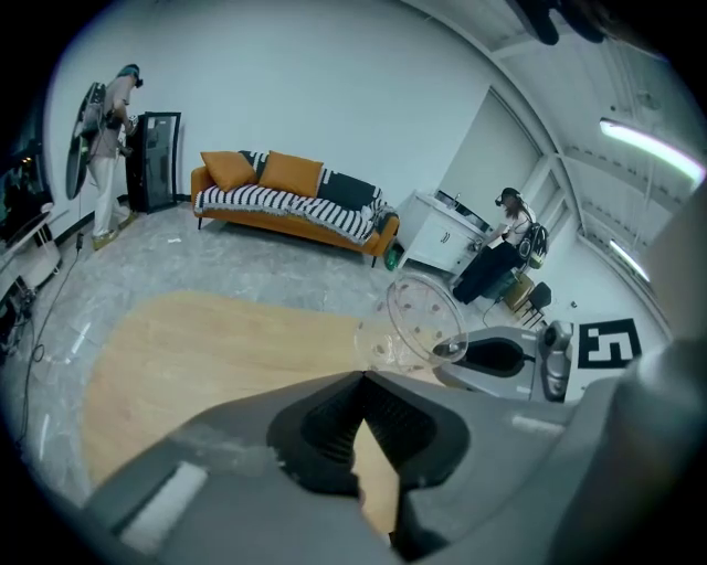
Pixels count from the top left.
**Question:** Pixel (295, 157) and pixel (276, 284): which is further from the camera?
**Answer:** pixel (295, 157)

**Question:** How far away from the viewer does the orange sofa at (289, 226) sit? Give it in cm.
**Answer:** 117.1

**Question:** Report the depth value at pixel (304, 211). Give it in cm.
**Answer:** 112.6

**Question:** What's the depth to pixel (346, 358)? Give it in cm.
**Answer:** 37.3

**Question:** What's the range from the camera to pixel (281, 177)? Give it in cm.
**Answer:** 121.5

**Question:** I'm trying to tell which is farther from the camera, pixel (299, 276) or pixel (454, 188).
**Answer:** pixel (454, 188)

